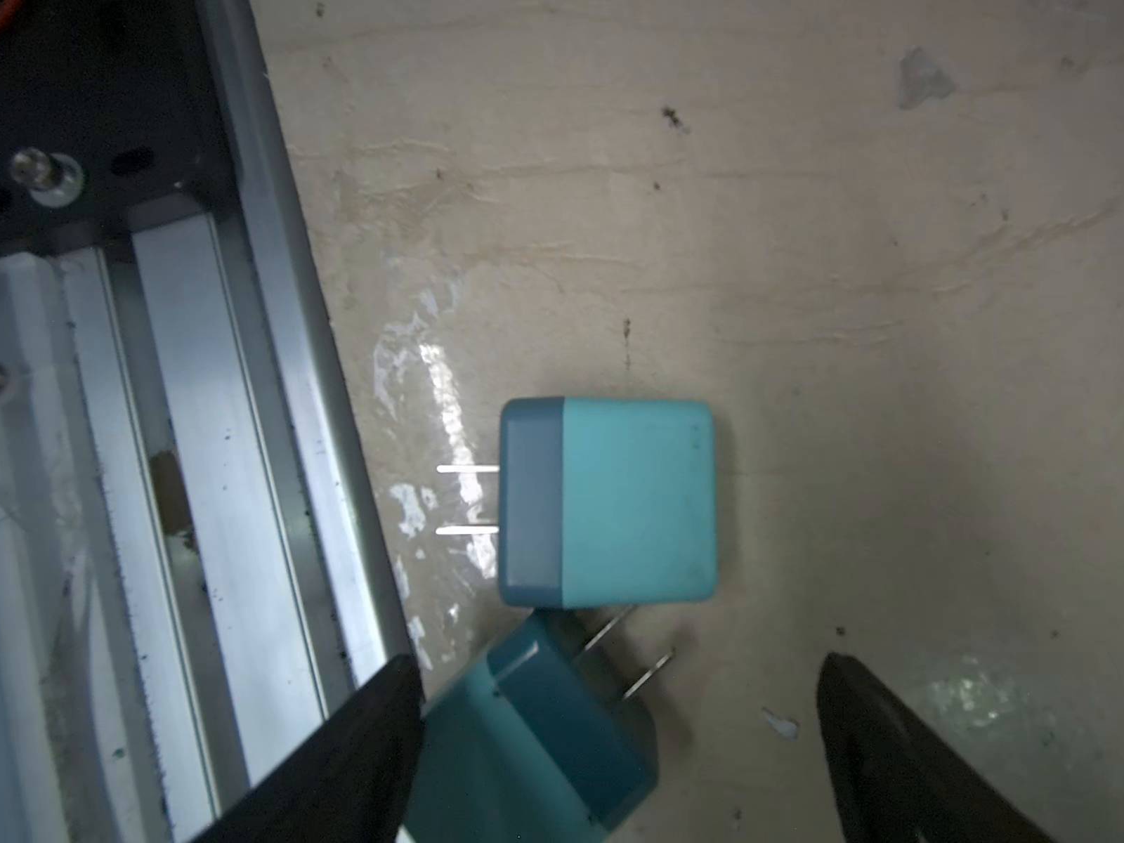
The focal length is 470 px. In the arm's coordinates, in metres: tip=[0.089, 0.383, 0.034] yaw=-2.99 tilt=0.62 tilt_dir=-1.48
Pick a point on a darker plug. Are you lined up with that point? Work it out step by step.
Darker plug: at (543, 730)
Going straight down, the gripper lands at: (624, 647)
Gap right in the picture ≈ -0.017 m
Gap up in the picture ≈ -0.007 m
Picture right, in the arm's axes = (cos(yaw), sin(yaw)) = (cos(-2.99), sin(-2.99)) = (-0.989, -0.151)
Picture up, in the arm's axes = (-sin(yaw), cos(yaw)) = (0.151, -0.989)
Move = gap right × picture right + gap up × picture up = -0.017 × (-0.989, -0.151) + (-0.007) × (0.151, -0.989) = (0.016, 0.009) m
New position = tip + move = (0.089, 0.383) + (0.016, 0.009) = (0.105, 0.392) m
Length of the move = √(0.016² + 0.009²) = 0.018 m
Lined up (within 0.02 m)? 0.018 < 0.02, so yes
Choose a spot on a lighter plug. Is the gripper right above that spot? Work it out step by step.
Lighter plug: at (616, 503)
Going straight down, the gripper lands at: (624, 647)
Gap right in the picture ≈ -0.003 m
Gap up in the picture ≈ 0.034 m
Picture right, in the arm's axes = (cos(yaw), sin(yaw)) = (cos(-2.99), sin(-2.99)) = (-0.989, -0.151)
Picture up, in the arm's axes = (-sin(yaw), cos(yaw)) = (0.151, -0.989)
Move = gap right × picture right + gap up × picture up = -0.003 × (-0.989, -0.151) + 0.034 × (0.151, -0.989) = (0.008, -0.033) m
New position = tip + move = (0.089, 0.383) + (0.008, -0.033) = (0.097, 0.350) m
Length of the move = √(0.008² + (-0.033)²) = 0.034 m
Lined up (within 0.02 m)? 0.034 ≥ 0.02, so no
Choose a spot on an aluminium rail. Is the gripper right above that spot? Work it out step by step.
Aluminium rail: at (250, 438)
Going straight down, the gripper lands at: (624, 647)
Gap right in the picture ≈ -0.099 m
Gap up in the picture ≈ 0.047 m
Picture right, in the arm's axes = (cos(yaw), sin(yaw)) = (cos(-2.99), sin(-2.99)) = (-0.989, -0.151)
Picture up, in the arm's axes = (-sin(yaw), cos(yaw)) = (0.151, -0.989)
Move = gap right × picture right + gap up × picture up = -0.099 × (-0.989, -0.151) + 0.047 × (0.151, -0.989) = (0.105, -0.032) m
New position = tip + move = (0.089, 0.383) + (0.105, -0.032) = (0.194, 0.351) m
Length of the move = √(0.105² + (-0.032)²) = 0.110 m
Lined up (within 0.02 m)? 0.110 ≥ 0.02, so no
